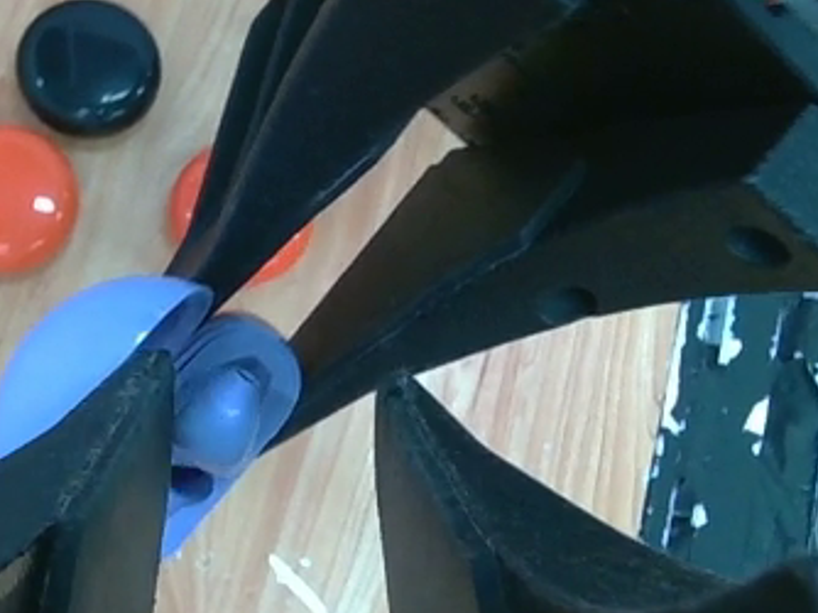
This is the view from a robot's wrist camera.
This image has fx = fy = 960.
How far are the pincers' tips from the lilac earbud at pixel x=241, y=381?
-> 0.9cm
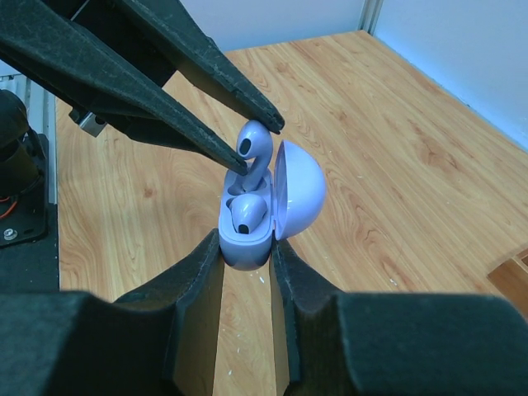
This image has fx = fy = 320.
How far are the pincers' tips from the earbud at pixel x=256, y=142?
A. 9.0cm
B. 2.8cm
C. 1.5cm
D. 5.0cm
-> D. 5.0cm
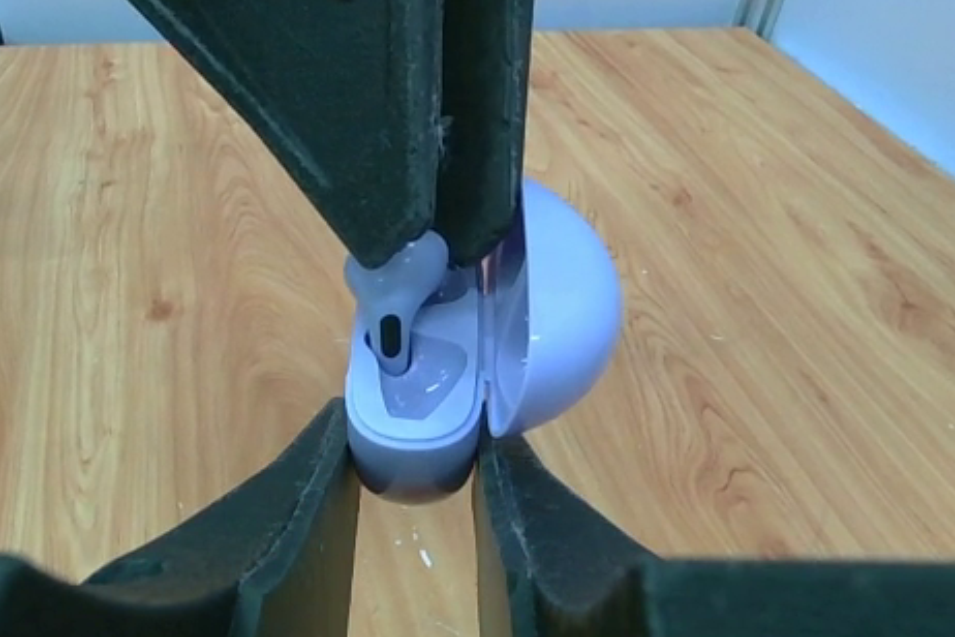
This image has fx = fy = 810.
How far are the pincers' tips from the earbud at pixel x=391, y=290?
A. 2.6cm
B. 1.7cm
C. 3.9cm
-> C. 3.9cm
